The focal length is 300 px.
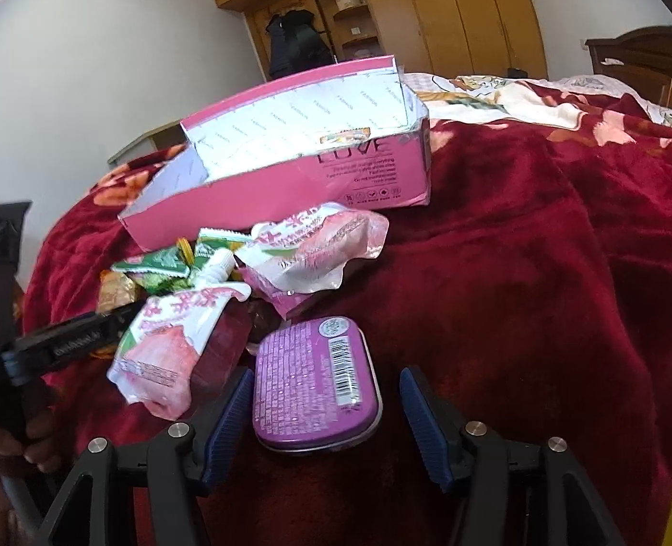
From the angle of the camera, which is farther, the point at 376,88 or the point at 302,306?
the point at 376,88

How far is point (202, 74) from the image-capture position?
76.72 inches

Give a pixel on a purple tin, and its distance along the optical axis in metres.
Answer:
(316, 385), 0.098 metres

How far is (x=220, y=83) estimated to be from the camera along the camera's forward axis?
2.189 metres

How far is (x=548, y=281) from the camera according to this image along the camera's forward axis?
3.83 inches

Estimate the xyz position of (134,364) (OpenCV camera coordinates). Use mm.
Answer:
(-93, 41, 108)

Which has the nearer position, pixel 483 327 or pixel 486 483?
pixel 486 483

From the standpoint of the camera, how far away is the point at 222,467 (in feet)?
0.222

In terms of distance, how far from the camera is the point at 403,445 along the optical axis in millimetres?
86

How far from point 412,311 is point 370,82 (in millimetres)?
253

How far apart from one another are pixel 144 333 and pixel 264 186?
0.119 m

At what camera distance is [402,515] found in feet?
0.223

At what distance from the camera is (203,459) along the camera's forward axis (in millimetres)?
60

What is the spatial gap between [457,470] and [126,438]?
0.154m

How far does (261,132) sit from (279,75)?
3280 mm

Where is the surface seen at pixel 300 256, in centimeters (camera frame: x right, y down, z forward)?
(-1.6, -0.8, 13.4)

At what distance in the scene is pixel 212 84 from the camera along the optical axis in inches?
81.91

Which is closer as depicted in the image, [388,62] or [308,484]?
[308,484]
